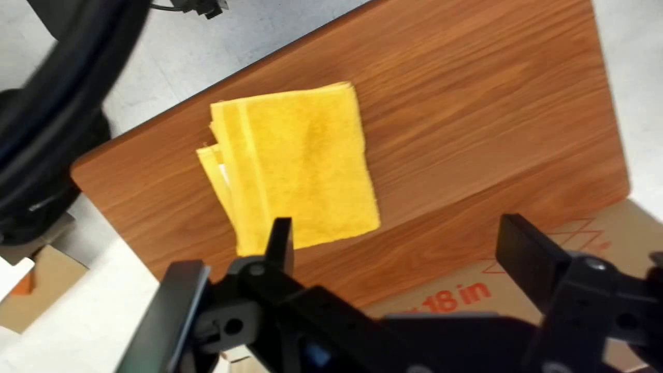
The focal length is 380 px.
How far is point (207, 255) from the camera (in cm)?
48.7
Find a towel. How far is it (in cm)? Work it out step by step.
Pixel: (305, 166)
Edges: (271, 94), (300, 249)
Size in the image = √((300 - 271)² + (249 - 94)²) = 158 px
True size ≈ 17.9 cm
Distance = focal length · true size / size in the image = 380 · 17.9 / 158 = 43.1 cm
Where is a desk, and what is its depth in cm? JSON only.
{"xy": [466, 114], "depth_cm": 42.4}
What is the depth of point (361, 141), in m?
0.40
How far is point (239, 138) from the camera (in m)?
0.40
